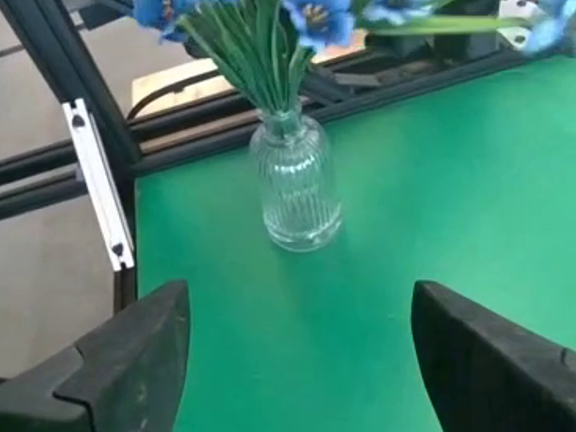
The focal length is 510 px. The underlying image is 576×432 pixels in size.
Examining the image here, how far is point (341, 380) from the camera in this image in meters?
0.35

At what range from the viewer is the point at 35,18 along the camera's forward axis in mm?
365

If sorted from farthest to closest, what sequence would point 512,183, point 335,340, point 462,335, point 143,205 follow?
point 143,205 → point 512,183 → point 335,340 → point 462,335

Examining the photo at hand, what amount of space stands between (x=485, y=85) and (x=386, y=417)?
33.2 centimetres

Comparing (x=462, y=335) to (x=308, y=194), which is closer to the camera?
(x=462, y=335)

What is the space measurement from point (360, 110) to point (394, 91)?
37 millimetres

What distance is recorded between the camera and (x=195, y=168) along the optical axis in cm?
49.9

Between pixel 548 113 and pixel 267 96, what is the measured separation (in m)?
0.30

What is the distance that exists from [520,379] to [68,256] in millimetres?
1694

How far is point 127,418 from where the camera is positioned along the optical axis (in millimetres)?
67

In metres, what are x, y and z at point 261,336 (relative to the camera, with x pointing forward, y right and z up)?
(0.375, -0.020, -0.090)

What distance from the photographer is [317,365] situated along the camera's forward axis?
0.35 metres

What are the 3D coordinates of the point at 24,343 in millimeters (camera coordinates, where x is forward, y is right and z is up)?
(1412, -762, -367)

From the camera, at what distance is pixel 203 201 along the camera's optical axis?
0.47m

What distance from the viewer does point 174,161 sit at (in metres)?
0.50

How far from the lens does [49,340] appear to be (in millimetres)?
1405

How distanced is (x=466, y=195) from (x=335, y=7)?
263mm

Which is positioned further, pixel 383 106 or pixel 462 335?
pixel 383 106

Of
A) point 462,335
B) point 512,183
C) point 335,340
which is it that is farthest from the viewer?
point 512,183

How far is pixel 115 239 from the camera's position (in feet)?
1.44

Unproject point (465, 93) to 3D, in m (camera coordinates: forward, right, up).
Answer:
(0.498, 0.169, 0.117)

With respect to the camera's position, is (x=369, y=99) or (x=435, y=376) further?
(x=369, y=99)

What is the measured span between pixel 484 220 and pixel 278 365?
0.639 ft
